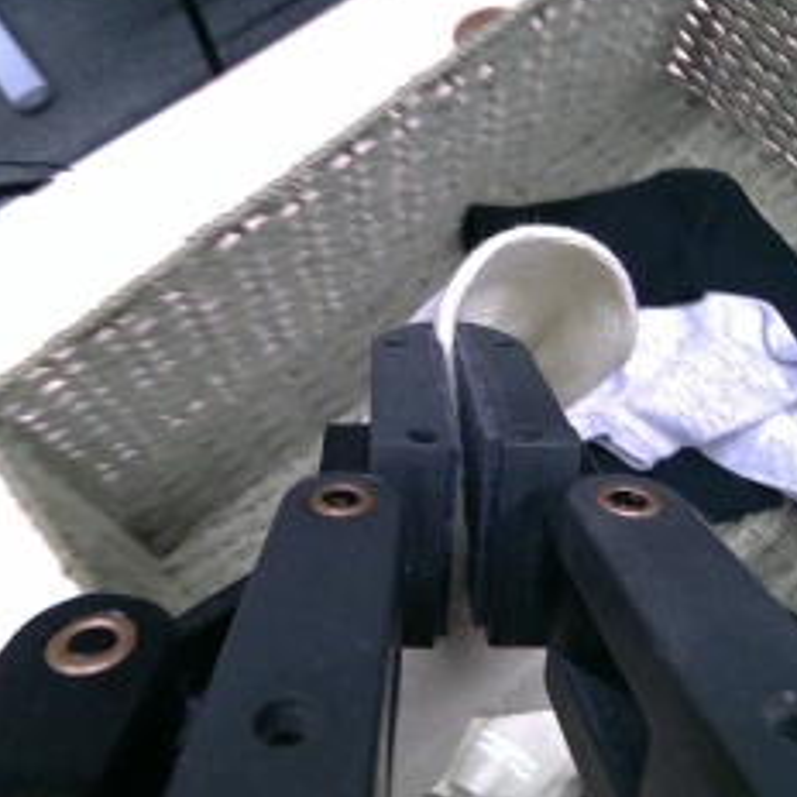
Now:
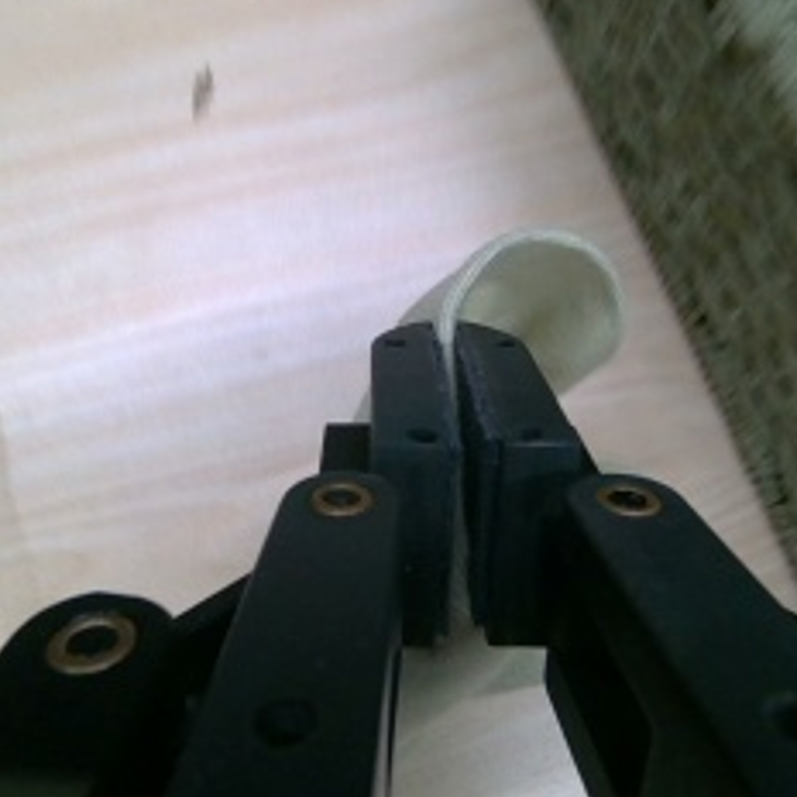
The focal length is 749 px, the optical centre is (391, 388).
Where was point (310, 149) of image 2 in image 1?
hidden
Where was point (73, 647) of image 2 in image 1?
on the gripper
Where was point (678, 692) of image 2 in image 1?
on the gripper
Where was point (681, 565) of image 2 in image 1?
on the gripper
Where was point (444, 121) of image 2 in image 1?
hidden
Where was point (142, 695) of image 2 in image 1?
on the gripper
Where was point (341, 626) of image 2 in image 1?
on the gripper
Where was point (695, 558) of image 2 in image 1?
on the gripper
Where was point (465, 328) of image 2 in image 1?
on the gripper
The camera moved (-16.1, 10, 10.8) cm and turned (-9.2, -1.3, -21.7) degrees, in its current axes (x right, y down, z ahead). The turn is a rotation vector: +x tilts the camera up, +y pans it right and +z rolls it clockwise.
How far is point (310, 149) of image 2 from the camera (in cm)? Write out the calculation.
Match in image 1: hidden, so can't triangulate
Depth by eye ≈ 22.0 cm
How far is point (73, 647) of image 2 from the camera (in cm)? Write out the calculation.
Match in image 1: it moves with the camera, so can't triangulate
Depth by eye ≈ 6.1 cm
